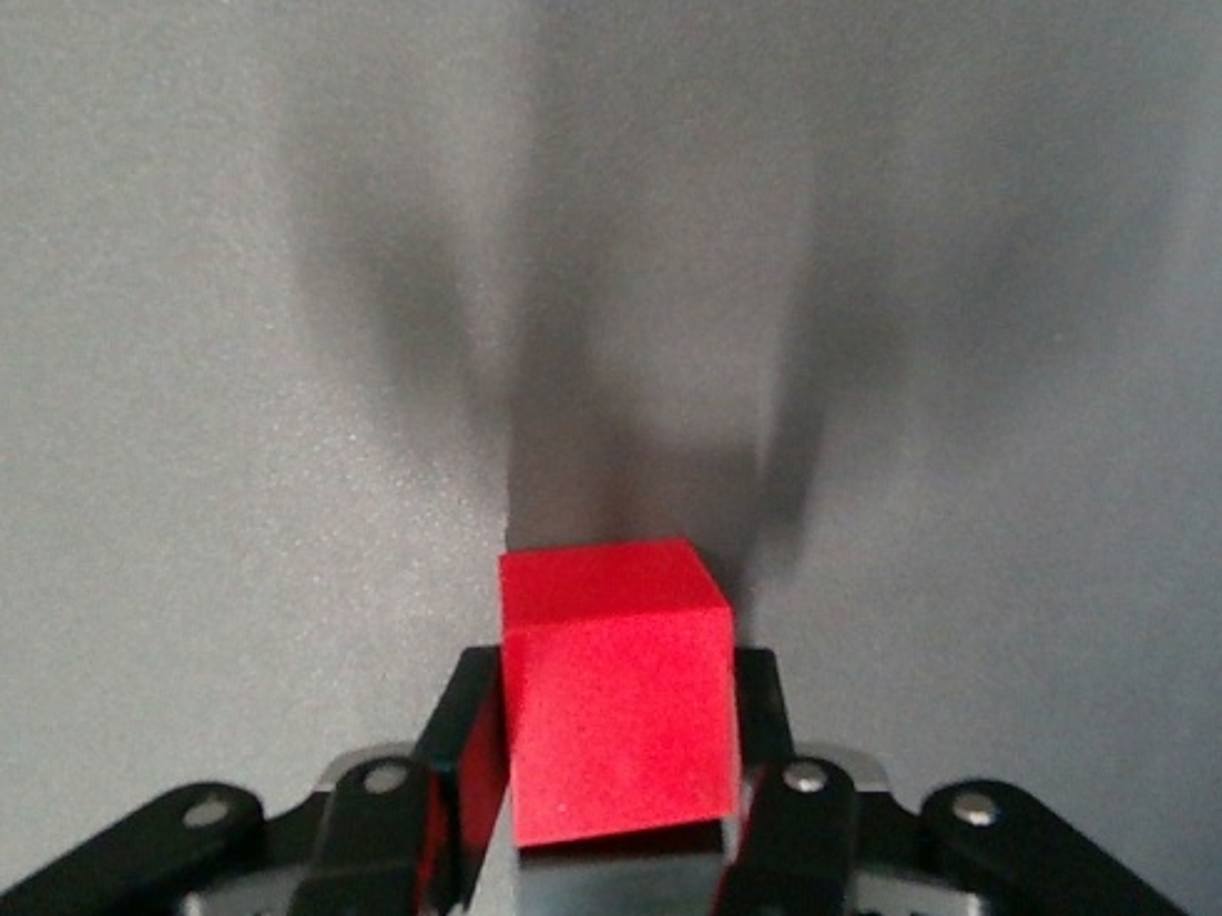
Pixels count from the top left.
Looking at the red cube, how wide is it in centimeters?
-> 3.4 centimeters
